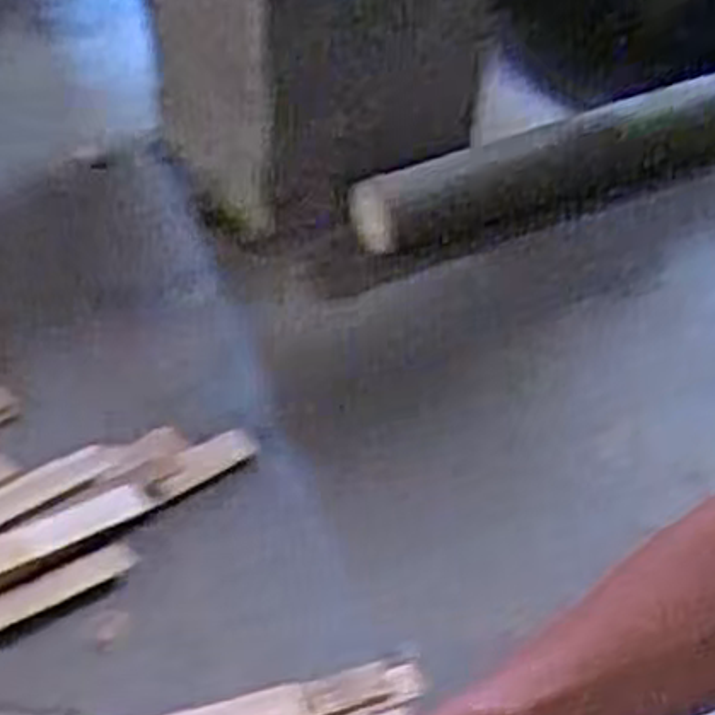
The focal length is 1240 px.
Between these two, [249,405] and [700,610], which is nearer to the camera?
[700,610]

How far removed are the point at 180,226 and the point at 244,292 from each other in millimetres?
71

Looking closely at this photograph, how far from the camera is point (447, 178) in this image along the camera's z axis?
0.952 m

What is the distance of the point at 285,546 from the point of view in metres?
0.747

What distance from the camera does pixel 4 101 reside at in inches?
44.71

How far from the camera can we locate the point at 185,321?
924 millimetres

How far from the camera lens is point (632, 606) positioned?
489 millimetres

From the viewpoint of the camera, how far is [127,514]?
0.730 m

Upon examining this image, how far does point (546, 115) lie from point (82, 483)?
1.625 ft

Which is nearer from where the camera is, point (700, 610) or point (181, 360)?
point (700, 610)

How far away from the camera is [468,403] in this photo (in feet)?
2.760

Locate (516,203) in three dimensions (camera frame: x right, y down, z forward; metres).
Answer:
(0.124, -0.119, 0.982)

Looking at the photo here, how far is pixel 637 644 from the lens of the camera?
0.480m

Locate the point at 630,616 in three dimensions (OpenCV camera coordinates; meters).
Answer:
(0.108, 0.103, 0.488)

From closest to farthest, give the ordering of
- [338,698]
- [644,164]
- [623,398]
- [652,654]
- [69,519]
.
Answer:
1. [652,654]
2. [338,698]
3. [69,519]
4. [623,398]
5. [644,164]

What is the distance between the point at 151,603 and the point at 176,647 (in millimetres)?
32

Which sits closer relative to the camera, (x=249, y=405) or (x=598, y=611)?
(x=598, y=611)

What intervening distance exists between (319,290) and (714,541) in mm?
494

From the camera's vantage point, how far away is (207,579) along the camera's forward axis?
0.721 m

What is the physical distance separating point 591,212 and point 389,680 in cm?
46.0

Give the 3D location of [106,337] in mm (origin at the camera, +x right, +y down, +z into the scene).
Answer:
(-181, -14, 890)

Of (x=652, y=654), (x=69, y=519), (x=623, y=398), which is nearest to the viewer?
(x=652, y=654)

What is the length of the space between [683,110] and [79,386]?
54.5 centimetres
